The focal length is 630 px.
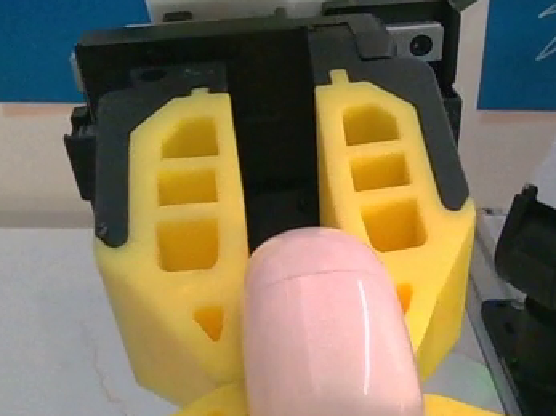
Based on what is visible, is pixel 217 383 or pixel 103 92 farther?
pixel 103 92

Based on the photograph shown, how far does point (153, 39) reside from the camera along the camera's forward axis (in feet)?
0.460

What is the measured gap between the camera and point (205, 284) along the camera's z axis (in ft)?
0.339

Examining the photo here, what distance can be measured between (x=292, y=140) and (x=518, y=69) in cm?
59.8

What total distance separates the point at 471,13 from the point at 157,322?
2.096 ft

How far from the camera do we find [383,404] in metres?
0.065

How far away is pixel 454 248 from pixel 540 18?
63.8 centimetres

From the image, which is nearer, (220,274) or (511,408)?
(220,274)

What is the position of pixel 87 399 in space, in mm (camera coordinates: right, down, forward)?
(-137, 139, 472)

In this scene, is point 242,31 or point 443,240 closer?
point 443,240

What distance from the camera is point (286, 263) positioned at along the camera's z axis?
0.076m

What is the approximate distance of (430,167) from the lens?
11.6 cm

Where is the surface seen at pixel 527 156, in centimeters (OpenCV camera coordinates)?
(29.5, -6.1, 72.0)

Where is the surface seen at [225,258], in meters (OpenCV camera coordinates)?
(-0.009, 0.008, 0.106)

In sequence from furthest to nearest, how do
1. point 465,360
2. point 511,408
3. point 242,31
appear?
point 465,360 > point 511,408 > point 242,31

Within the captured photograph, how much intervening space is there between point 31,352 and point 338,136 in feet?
1.541

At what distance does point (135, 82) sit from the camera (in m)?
0.142

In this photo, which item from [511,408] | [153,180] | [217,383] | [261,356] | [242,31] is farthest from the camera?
[511,408]

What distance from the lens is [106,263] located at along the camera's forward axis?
10.8cm

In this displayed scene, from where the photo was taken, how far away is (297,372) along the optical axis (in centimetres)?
6.6

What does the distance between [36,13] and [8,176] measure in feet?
0.637

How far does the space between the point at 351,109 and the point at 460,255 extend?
0.038 m

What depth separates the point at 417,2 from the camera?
0.519 ft
